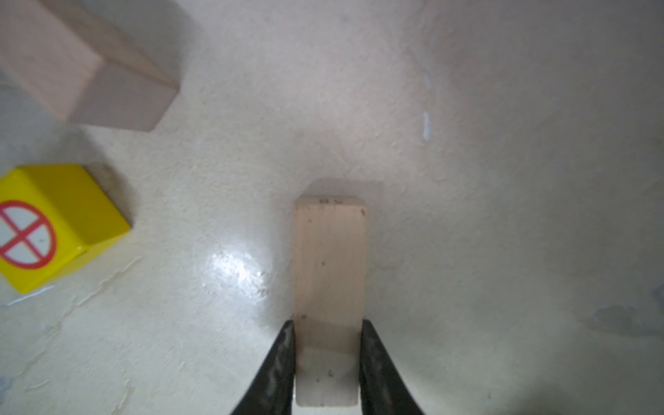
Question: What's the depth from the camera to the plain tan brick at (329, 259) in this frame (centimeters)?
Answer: Roughly 7.9 cm from the viewpoint.

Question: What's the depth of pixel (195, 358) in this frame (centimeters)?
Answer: Roughly 10.3 cm from the viewpoint.

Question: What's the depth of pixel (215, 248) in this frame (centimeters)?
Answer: Roughly 9.3 cm from the viewpoint.

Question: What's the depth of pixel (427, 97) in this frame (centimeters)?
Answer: Roughly 8.4 cm from the viewpoint.

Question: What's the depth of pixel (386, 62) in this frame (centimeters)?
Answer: Roughly 8.1 cm from the viewpoint.

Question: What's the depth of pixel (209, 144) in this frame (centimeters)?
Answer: Roughly 8.5 cm from the viewpoint.

